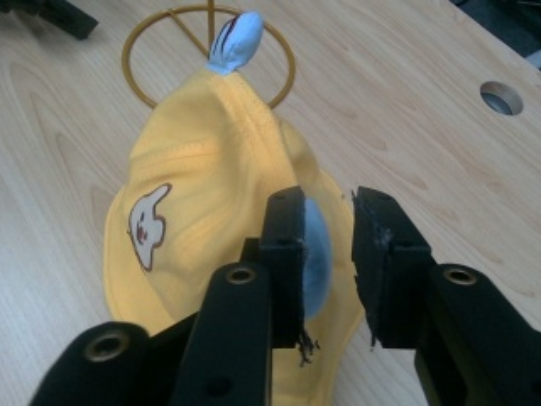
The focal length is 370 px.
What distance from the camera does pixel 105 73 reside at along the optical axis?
33.5cm

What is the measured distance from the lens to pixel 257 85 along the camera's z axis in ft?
1.144

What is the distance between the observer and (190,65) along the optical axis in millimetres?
352

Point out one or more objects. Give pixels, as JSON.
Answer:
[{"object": "hat", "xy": [205, 195]}, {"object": "blue ear", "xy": [316, 254]}]

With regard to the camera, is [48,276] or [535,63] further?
[535,63]

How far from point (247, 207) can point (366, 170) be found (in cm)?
20.3

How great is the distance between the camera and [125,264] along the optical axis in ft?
0.803

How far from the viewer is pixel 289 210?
0.093 meters

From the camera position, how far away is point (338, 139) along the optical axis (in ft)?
1.076

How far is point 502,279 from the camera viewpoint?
0.280m

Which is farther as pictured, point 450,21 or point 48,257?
point 450,21

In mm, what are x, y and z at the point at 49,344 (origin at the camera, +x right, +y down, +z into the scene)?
(-132, 85, 228)

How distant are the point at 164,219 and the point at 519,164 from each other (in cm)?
33.6

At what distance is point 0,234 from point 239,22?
0.701ft

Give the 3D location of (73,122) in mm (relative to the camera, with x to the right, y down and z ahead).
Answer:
(-159, -65, 307)

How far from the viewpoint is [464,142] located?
1.129ft

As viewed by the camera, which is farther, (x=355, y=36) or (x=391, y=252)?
(x=355, y=36)

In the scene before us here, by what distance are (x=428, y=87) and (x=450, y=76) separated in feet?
0.118
